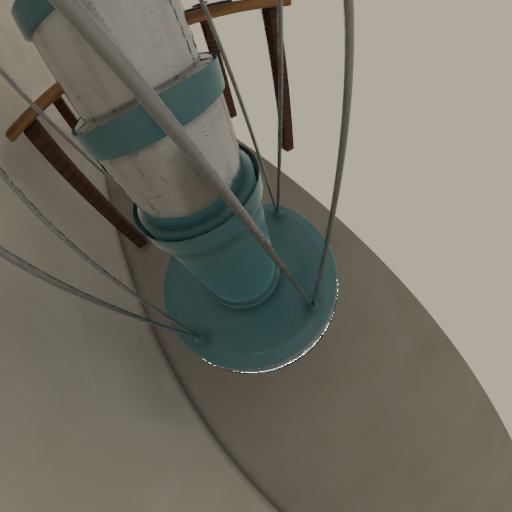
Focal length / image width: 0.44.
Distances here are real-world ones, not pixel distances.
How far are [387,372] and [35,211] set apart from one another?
0.898m

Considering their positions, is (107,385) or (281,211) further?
(281,211)

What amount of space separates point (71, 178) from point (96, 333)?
19.81 inches

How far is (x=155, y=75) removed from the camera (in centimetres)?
10.7

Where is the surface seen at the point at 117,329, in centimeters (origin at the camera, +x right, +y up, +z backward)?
(-41.7, -22.1, -56.7)

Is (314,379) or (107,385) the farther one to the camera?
(314,379)

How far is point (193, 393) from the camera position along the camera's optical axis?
0.660 metres

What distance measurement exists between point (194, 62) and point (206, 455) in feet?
2.656

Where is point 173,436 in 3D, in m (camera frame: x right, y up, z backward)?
(-0.215, -0.471, -0.430)

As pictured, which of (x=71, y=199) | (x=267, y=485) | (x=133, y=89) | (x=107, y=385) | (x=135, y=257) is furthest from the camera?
(x=135, y=257)

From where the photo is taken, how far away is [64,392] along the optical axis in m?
0.249

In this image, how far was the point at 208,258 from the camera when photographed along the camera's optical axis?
282 millimetres

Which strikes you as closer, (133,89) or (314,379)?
(133,89)

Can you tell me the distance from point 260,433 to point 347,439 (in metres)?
0.284

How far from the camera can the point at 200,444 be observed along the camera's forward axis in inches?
19.31

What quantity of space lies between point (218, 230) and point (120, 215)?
77.5 cm

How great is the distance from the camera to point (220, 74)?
14.5 centimetres

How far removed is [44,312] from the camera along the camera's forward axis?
1.046ft

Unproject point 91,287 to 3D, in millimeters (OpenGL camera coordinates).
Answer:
(-505, -97, -562)

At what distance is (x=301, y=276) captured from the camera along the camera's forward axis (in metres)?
0.507

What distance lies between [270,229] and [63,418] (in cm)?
61.6

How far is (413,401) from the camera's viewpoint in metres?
0.517

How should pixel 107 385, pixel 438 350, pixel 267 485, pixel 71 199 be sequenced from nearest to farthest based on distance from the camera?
1. pixel 107 385
2. pixel 267 485
3. pixel 438 350
4. pixel 71 199
